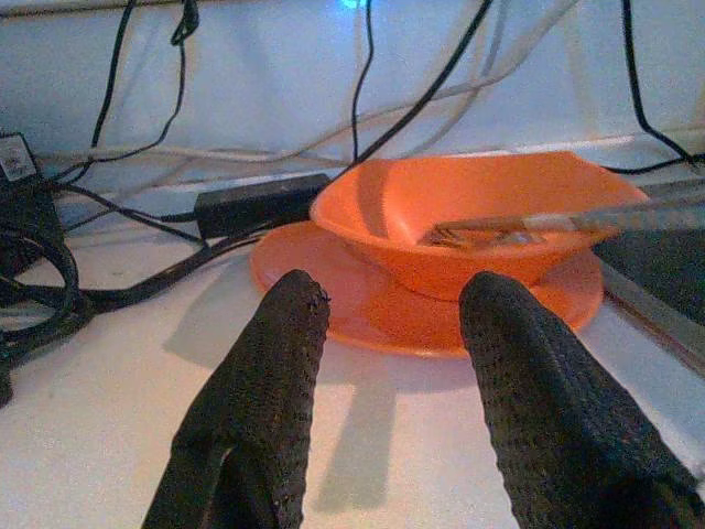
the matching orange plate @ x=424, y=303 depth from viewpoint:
25.9 cm
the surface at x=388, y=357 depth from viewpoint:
22.9 cm
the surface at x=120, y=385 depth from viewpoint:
22.8 cm
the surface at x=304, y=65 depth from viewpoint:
41.0 cm
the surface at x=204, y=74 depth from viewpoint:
40.6 cm
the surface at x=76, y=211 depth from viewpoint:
41.9 cm
